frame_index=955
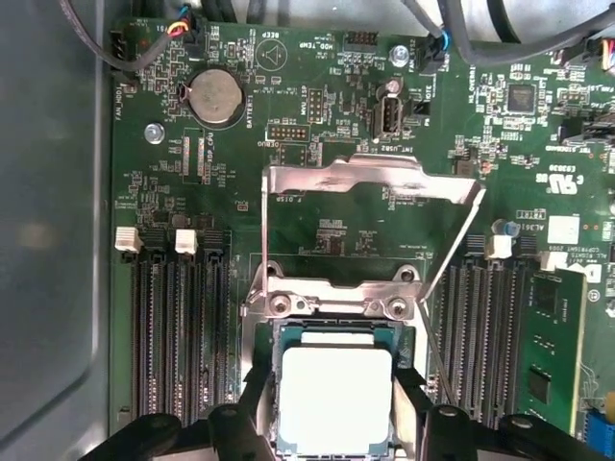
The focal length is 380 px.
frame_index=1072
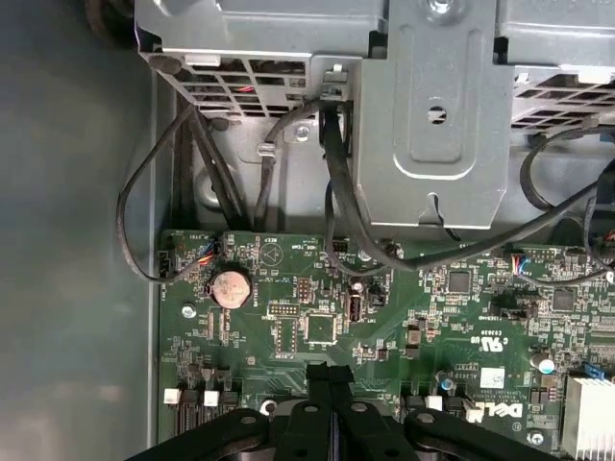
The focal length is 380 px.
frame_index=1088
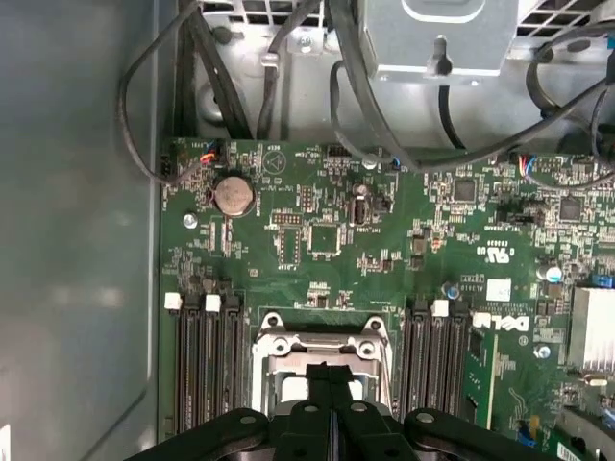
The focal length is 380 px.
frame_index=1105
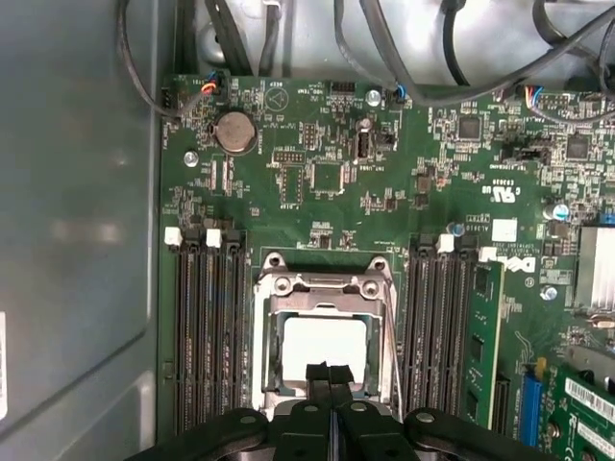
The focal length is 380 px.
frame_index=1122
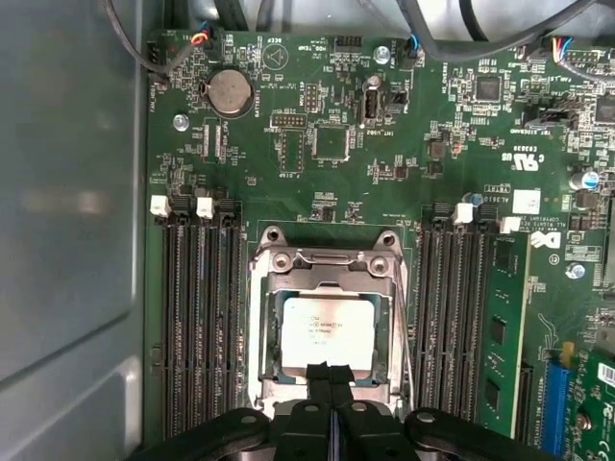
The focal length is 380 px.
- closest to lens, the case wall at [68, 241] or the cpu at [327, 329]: The case wall.
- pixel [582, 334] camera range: 19 cm.
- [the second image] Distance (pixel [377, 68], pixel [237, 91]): 7 cm.
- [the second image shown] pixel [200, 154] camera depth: 21 cm.
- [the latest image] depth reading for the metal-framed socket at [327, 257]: 18 cm.
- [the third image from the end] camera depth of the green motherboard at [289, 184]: 21 cm.
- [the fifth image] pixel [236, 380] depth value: 19 cm.
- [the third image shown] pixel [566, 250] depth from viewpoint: 21 cm.
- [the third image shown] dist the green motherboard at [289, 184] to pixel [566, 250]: 16 cm.
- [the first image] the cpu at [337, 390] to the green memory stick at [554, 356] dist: 8 cm.
